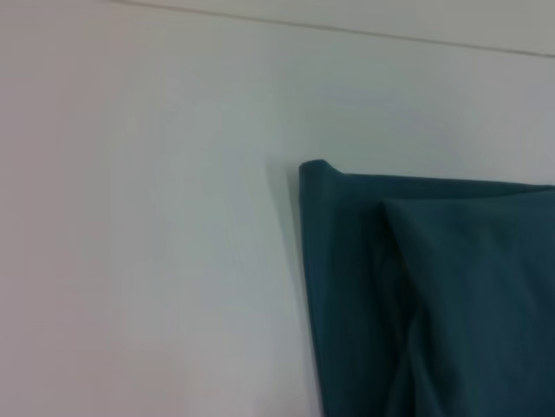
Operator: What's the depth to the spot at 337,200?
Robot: About 25.8 cm
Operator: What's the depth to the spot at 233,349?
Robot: About 21.2 cm
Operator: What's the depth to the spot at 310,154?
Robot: About 27.0 cm
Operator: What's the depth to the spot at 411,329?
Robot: About 23.3 cm
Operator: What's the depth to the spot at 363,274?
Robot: About 24.4 cm
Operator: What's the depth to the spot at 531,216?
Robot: About 28.6 cm
